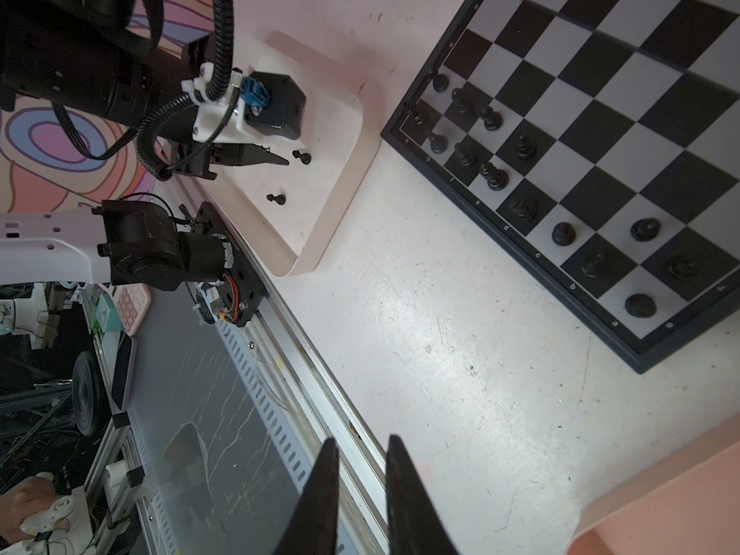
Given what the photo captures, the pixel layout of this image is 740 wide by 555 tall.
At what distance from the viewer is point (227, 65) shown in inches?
7.23

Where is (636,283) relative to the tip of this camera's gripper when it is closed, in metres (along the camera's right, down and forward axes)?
(0.157, -0.047, 0.090)

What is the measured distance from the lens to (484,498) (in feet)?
0.81

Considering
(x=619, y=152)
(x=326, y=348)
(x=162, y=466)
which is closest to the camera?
(x=619, y=152)

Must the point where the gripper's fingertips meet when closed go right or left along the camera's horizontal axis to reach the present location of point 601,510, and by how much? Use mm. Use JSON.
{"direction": "right", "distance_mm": 139}

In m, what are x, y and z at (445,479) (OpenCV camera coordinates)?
(0.063, 0.160, 0.265)

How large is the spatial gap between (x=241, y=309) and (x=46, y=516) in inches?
32.20

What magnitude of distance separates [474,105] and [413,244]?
113mm

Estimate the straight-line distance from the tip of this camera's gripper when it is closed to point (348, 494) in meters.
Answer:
0.28

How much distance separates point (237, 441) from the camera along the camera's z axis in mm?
426

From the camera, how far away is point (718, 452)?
15.5 cm

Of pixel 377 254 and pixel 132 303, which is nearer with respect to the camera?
pixel 377 254

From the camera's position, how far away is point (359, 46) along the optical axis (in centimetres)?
32.8

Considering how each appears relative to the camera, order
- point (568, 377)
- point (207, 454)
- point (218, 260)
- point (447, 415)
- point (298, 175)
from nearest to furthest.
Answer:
point (568, 377), point (447, 415), point (298, 175), point (218, 260), point (207, 454)

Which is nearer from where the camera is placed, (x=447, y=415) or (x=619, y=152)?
(x=619, y=152)

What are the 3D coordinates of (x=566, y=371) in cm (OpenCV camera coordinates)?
(13.5, 6.0, 21.9)

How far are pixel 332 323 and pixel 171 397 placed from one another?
0.40 m

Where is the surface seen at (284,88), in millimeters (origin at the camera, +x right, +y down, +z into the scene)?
(-56, -115, 201)

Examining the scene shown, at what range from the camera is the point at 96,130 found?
0.51 m

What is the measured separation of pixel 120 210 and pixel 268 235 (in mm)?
154

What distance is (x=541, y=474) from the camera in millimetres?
226

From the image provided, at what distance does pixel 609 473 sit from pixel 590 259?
130mm

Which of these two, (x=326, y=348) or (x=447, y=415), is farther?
(x=326, y=348)

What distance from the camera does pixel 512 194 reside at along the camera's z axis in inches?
8.74

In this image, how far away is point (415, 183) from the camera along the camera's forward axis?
0.29m

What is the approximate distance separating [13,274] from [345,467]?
1.177 feet

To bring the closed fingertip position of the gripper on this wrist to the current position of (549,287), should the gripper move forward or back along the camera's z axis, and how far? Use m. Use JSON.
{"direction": "forward", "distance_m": 0.113}
